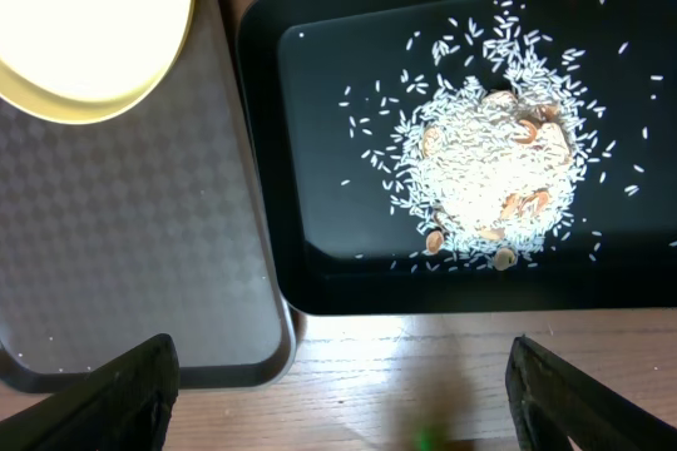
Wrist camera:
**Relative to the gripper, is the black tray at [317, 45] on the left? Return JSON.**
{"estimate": true}

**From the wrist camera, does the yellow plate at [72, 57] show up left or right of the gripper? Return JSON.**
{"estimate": "left"}

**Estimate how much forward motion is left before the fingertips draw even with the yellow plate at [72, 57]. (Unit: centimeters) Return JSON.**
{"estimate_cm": 22.5}

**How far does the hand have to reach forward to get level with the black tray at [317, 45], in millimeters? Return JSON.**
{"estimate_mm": 198}

